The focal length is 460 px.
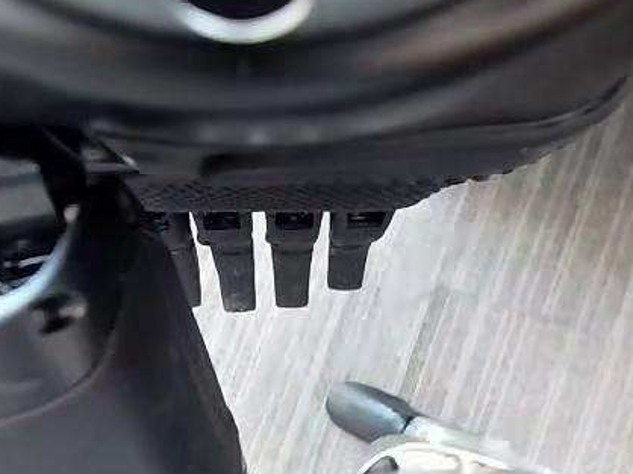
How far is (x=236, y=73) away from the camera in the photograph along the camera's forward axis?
51mm

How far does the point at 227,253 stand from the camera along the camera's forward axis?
5.48 inches

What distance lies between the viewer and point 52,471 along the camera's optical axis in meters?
0.051

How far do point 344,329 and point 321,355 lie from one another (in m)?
0.052

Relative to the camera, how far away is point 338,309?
675 mm

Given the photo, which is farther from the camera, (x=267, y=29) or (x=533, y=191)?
(x=533, y=191)

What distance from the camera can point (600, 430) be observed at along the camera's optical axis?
606 millimetres

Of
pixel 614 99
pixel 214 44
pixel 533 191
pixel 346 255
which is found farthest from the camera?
pixel 533 191

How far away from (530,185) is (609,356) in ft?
0.797

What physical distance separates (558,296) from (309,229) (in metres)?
0.596

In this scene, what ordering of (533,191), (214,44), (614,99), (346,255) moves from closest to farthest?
(214,44) < (614,99) < (346,255) < (533,191)

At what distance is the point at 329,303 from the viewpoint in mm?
678

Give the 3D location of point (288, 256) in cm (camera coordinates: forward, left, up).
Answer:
(15.1, 0.9, -0.7)

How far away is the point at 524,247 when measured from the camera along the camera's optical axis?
25.14 inches

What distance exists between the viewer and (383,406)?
0.603 meters

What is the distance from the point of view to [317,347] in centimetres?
67.7

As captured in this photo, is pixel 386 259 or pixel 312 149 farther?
pixel 386 259

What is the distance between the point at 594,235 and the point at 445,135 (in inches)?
25.96

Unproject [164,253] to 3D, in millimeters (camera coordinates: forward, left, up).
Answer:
(71, 24, -3)

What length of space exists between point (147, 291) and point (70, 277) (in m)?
0.014

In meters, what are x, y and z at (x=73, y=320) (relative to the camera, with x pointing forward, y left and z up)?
(0.048, 0.026, -0.009)

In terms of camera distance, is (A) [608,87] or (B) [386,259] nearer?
(A) [608,87]

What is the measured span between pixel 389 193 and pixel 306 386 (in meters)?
0.632
